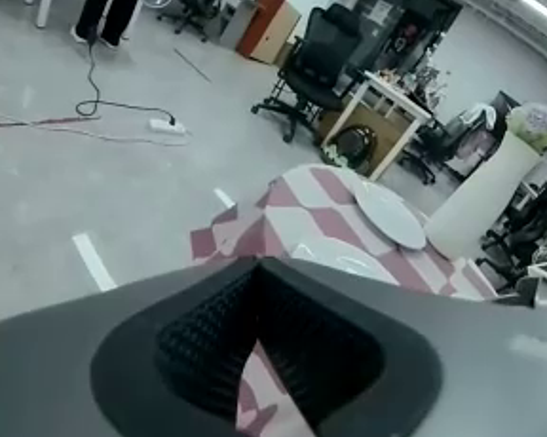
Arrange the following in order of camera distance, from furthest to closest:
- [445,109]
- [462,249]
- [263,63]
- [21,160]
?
[445,109]
[263,63]
[21,160]
[462,249]

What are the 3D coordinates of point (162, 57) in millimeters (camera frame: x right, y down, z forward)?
(-923, -1269, 1986)

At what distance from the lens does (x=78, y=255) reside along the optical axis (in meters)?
0.783

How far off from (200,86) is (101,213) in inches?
57.78

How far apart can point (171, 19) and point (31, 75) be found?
8.526ft

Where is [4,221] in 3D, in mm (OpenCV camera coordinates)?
(-781, 67, 680)

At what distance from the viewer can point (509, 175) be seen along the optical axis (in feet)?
1.322

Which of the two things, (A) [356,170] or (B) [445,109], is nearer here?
(A) [356,170]

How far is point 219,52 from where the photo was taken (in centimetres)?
289.8

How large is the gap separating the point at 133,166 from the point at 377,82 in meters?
1.775

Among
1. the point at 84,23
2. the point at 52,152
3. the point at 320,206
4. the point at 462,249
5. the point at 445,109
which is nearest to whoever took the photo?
the point at 320,206

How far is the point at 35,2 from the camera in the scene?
4.683ft

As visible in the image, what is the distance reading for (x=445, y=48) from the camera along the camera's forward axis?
12.438 feet

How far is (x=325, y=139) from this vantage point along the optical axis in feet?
7.543

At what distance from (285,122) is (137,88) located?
4.223ft

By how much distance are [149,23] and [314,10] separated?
1823 mm

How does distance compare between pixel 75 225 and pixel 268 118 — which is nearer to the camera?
pixel 75 225

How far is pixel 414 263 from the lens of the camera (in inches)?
16.64

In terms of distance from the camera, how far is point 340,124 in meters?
2.197

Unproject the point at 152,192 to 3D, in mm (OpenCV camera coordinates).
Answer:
(-478, -85, 1100)

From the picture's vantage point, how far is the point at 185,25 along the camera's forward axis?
2708 millimetres

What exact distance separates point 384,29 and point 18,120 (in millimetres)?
5374

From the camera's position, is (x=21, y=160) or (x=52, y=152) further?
(x=52, y=152)
